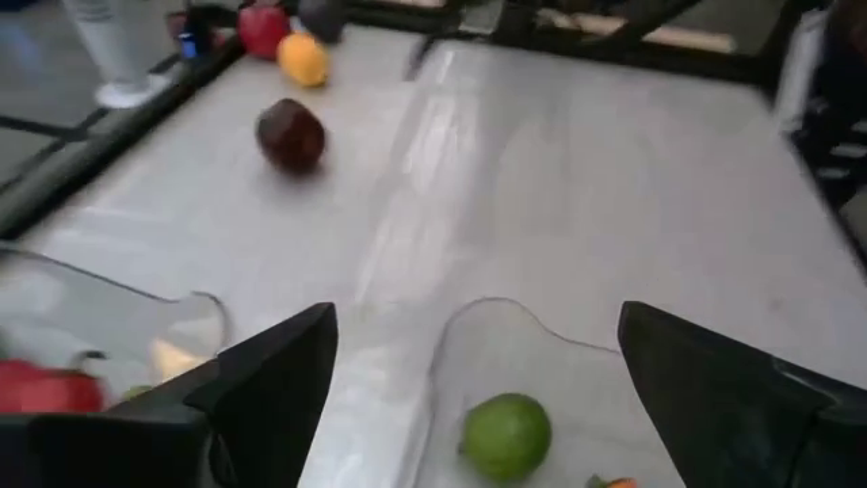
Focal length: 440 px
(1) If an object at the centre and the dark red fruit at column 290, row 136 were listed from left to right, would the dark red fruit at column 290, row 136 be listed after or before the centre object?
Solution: before
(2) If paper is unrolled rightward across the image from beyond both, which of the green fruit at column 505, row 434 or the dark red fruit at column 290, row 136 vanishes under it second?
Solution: the green fruit
